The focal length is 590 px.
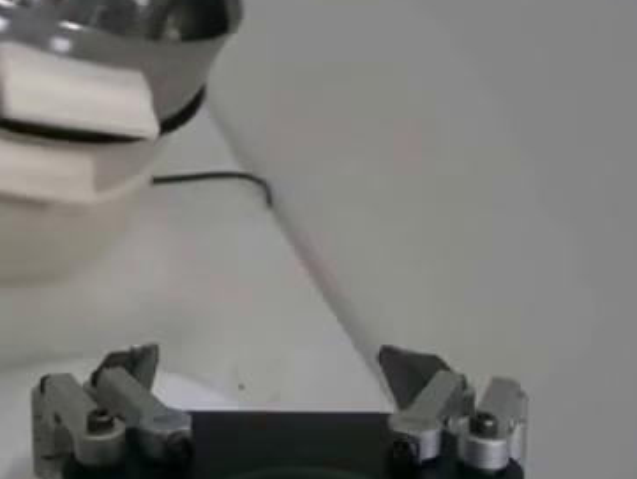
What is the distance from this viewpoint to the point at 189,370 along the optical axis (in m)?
0.44

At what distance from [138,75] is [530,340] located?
36.6 centimetres

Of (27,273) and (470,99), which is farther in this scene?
(470,99)

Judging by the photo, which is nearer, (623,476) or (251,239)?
(623,476)

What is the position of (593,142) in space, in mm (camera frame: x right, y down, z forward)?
(205, -73, 466)

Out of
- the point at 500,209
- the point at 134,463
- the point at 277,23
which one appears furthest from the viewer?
the point at 277,23

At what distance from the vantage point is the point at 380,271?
589 mm

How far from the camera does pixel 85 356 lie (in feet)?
1.30

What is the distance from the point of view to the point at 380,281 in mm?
588

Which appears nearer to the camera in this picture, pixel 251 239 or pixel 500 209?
pixel 500 209

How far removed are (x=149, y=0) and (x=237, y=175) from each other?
0.24m

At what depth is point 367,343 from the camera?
0.58 m

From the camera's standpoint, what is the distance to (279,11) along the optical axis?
26.94 inches

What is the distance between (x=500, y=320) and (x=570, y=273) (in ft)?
0.22

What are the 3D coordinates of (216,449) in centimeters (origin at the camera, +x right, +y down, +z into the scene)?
(-2.7, 5.5, 15.2)

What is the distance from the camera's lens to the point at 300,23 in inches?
26.11

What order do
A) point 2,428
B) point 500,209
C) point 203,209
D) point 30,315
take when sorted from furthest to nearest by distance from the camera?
point 203,209
point 500,209
point 30,315
point 2,428

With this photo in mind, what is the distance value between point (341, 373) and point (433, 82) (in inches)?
11.01

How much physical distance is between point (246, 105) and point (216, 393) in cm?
42.5

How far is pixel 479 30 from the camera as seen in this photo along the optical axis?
1.720 feet

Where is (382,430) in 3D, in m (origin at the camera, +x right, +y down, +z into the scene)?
(0.017, 0.053, 0.169)

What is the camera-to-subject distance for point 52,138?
309 millimetres

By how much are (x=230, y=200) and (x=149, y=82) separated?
12.35 inches
